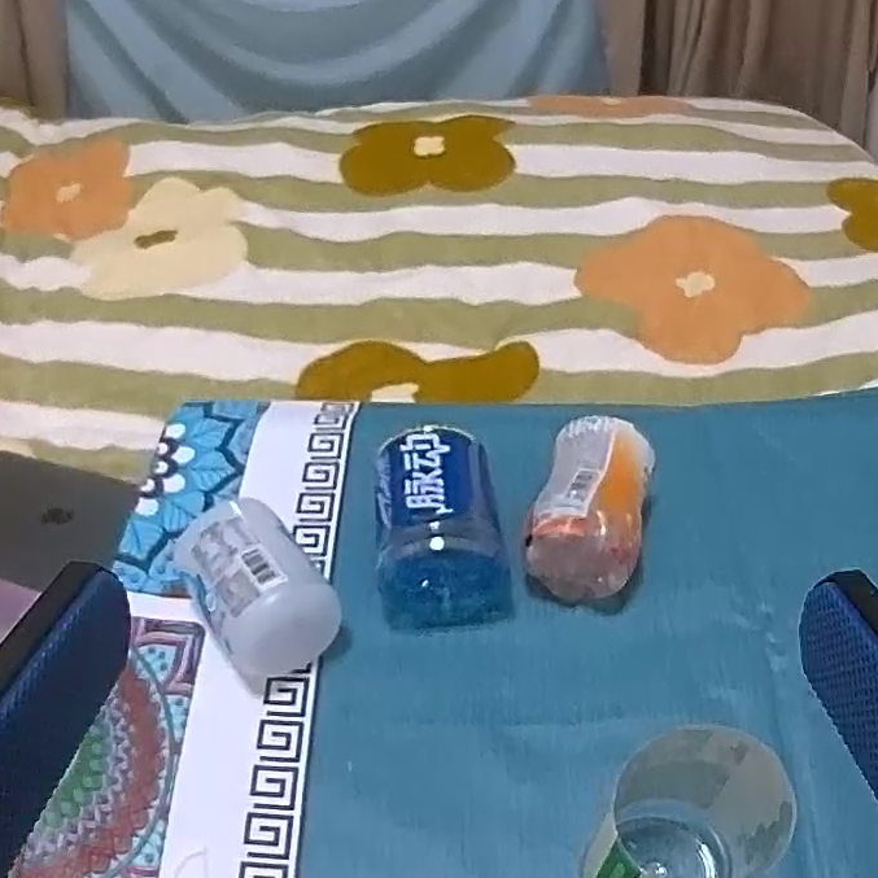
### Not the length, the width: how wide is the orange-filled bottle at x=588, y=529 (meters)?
I'd estimate 0.054 m.

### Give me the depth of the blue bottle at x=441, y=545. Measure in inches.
The camera is 14.1 in from the blue bottle at x=441, y=545.

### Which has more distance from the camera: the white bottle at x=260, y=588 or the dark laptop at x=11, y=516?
The dark laptop, it's more distant.

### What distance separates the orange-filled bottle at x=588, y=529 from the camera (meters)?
Somewhere near 0.367 m.

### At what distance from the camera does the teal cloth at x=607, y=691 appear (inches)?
Looks like 13.9 in.

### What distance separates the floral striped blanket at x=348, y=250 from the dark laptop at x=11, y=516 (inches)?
That's roughly 21.0 in.

